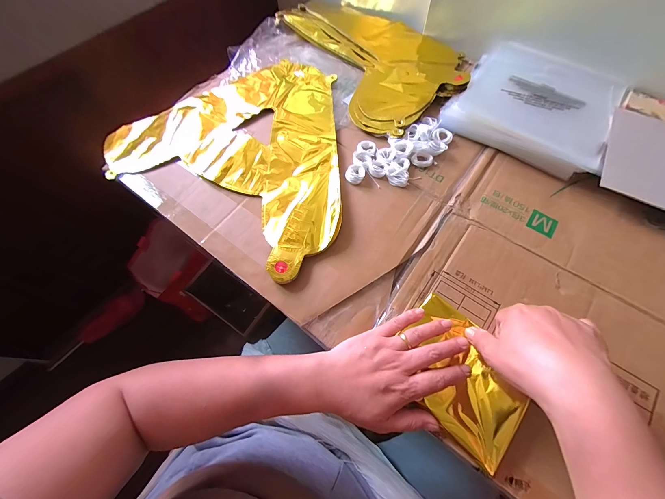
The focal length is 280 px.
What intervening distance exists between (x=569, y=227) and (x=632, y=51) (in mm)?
418

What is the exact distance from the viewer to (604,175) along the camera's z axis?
36.7 centimetres

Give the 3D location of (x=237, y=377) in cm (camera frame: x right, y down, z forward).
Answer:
(-9.2, 12.5, 27.2)

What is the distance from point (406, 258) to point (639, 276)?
0.916 feet

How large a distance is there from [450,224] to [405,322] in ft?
0.505

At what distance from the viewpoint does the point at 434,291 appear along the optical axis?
1.116 ft

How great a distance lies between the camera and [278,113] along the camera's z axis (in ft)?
1.525

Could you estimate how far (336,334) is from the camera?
32.8cm

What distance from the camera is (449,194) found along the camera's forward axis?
0.398 m

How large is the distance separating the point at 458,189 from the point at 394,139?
0.123m

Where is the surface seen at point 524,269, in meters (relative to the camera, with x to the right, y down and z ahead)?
(0.238, 0.024, 0.345)

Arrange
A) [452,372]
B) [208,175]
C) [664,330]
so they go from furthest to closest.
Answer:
[208,175], [664,330], [452,372]

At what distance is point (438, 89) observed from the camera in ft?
1.545

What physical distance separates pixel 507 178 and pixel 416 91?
211mm

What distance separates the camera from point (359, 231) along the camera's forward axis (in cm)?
37.2

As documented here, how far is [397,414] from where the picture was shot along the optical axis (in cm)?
27.5

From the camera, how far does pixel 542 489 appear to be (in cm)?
26.1

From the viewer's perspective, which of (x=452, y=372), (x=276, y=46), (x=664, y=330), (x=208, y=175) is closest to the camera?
(x=452, y=372)

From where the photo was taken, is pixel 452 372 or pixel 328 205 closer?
pixel 452 372

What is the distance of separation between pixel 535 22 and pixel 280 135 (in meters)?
0.544

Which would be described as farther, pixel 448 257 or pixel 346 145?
pixel 346 145

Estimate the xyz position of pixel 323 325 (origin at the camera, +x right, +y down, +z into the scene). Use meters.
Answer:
(-0.010, 0.089, 0.330)
